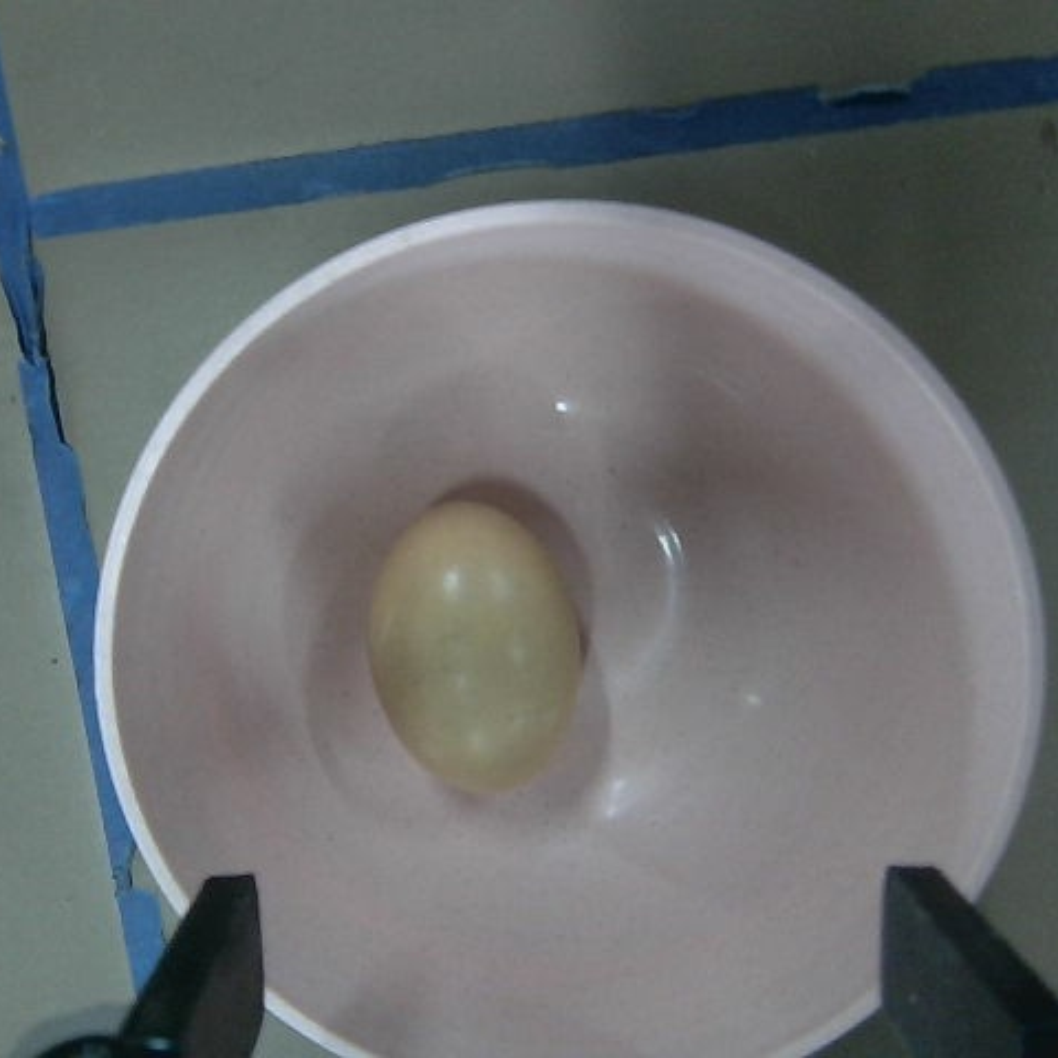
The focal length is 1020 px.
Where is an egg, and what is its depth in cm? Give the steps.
Pixel: (474, 633)
Opposite edges: (474, 503), (474, 792)
Size in the image = 792 − 503 = 289 px
Physical size ≈ 5.7 cm
Distance = focal length × physical size / size in the image = 1020 × 5.7 / 289 = 20.1 cm
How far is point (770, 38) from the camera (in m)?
0.210
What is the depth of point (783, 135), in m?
0.213
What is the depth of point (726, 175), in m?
0.215
